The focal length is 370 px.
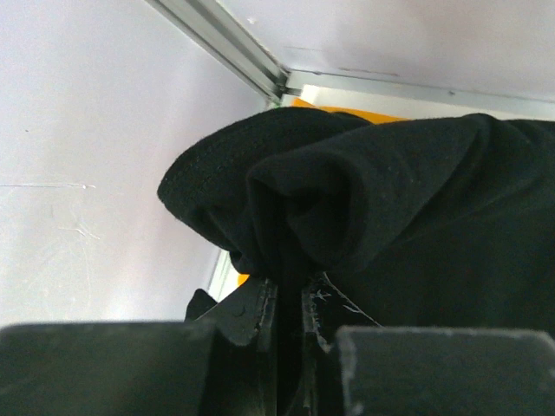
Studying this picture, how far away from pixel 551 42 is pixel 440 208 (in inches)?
6.43

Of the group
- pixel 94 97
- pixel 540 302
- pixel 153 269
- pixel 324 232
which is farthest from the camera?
pixel 153 269

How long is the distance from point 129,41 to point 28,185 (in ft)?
0.446

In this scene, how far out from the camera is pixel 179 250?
1.377 ft

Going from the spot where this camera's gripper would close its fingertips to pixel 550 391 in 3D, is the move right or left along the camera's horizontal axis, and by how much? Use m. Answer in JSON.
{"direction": "right", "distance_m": 0.017}

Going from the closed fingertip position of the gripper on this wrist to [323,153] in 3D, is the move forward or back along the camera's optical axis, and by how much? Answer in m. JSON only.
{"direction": "back", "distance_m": 0.041}

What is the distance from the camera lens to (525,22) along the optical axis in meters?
0.223

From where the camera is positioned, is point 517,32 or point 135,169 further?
point 135,169

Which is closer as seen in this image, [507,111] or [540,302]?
[540,302]

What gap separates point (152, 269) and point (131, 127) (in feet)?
0.486

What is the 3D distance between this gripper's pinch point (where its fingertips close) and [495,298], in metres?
0.151

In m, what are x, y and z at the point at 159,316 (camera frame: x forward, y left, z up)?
(0.419, 0.130, -0.121)

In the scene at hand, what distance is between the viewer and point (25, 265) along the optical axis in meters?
0.286

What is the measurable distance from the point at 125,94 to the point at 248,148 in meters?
0.237

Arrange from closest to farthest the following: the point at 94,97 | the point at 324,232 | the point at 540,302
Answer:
the point at 324,232 < the point at 540,302 < the point at 94,97

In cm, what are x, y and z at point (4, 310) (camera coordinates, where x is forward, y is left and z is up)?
(28.3, 20.2, -7.6)

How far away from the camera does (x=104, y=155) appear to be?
315mm

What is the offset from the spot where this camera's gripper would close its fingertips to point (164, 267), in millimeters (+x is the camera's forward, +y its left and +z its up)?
(258, 127, -44)

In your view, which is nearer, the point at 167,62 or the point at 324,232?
the point at 324,232

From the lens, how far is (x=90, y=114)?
11.65 inches

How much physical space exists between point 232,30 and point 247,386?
0.372m

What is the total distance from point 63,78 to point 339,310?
27.6cm

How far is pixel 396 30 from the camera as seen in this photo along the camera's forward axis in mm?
282

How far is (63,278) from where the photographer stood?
31.5cm

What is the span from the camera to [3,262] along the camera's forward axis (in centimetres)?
27.4

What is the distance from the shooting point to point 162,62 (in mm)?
336

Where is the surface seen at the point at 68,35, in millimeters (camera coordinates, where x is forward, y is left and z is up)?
(266, 146, 121)
